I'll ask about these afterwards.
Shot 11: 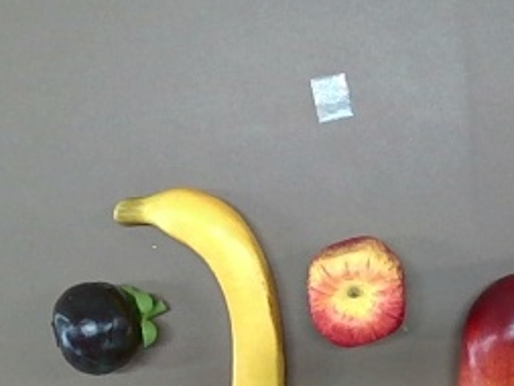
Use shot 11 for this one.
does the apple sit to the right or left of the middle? right
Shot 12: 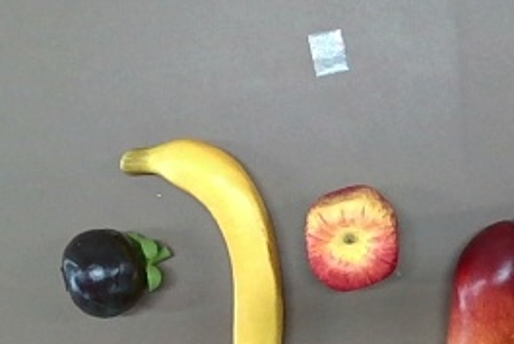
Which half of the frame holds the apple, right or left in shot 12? right
